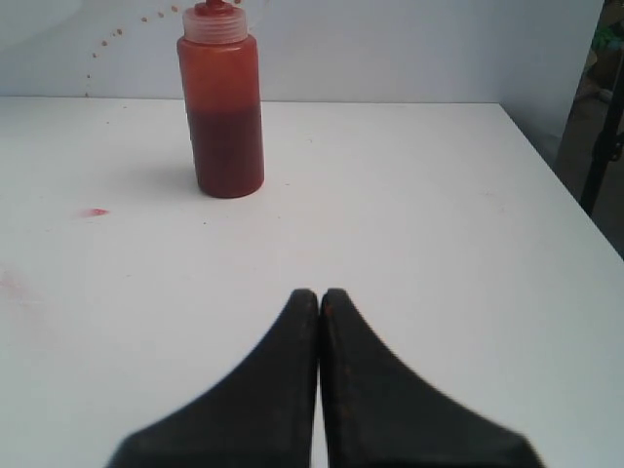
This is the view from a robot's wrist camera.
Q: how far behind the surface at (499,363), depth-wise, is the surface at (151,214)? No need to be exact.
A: about 14 cm
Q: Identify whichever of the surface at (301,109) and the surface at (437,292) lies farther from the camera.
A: the surface at (301,109)
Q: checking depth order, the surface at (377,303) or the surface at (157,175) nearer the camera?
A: the surface at (377,303)
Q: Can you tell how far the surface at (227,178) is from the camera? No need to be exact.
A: about 47 cm
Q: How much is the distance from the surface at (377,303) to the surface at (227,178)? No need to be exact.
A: about 20 cm
